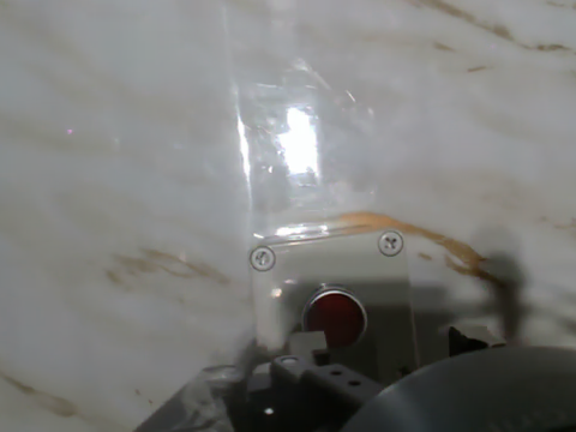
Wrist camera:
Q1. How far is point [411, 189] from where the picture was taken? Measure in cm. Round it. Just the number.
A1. 33

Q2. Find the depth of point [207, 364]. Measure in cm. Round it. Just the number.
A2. 33

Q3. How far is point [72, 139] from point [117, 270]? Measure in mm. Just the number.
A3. 84

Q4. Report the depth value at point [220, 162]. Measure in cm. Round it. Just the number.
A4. 33

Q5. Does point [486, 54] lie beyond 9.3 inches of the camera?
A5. yes

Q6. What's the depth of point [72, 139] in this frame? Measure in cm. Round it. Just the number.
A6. 34

